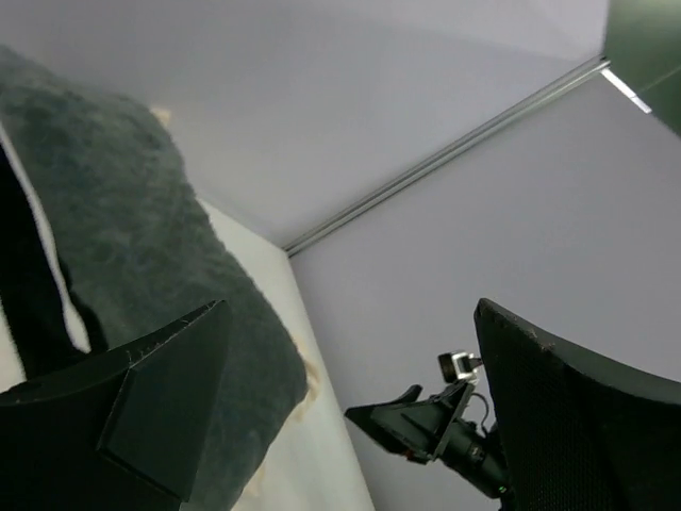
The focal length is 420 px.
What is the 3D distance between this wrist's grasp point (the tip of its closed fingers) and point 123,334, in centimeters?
33.3

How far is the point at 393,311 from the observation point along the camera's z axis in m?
1.025

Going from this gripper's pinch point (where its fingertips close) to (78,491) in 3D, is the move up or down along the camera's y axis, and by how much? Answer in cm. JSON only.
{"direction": "down", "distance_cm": 2.3}

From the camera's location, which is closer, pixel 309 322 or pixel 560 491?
pixel 560 491

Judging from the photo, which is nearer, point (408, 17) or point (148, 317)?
point (148, 317)

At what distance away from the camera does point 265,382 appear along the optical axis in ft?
1.765

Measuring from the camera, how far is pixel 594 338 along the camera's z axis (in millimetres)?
828

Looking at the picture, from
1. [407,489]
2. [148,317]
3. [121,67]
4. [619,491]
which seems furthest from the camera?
[407,489]

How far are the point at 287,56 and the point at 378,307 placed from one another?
60.4 centimetres

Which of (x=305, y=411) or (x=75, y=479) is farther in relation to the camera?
(x=305, y=411)

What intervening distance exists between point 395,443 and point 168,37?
669mm

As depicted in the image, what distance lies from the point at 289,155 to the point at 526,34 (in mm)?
553

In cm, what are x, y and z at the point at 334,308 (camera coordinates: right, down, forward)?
(-3.0, 13.6, 109.4)

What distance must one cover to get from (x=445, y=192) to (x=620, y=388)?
1.036 m

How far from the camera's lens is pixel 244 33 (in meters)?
0.661

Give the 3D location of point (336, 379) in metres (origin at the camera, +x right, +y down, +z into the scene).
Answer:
(-0.023, 0.303, 1.021)

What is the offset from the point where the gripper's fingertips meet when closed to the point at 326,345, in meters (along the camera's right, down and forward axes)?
(-0.052, 0.209, 0.915)

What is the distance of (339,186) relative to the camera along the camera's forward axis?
1.060 meters

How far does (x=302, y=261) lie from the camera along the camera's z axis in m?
1.186

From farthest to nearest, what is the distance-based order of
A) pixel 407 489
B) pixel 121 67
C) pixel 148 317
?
pixel 407 489 > pixel 121 67 > pixel 148 317

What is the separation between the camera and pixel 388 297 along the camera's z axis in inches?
40.99

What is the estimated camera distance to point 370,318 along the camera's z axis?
1042 millimetres

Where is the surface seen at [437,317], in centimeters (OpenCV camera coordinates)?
(21.5, 14.4, 97.4)

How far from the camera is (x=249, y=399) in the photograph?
0.490 meters

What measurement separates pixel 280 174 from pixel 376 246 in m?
0.320

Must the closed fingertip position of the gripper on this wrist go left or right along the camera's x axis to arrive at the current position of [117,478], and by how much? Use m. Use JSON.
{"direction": "left", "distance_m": 0.046}

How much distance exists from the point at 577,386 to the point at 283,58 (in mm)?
753
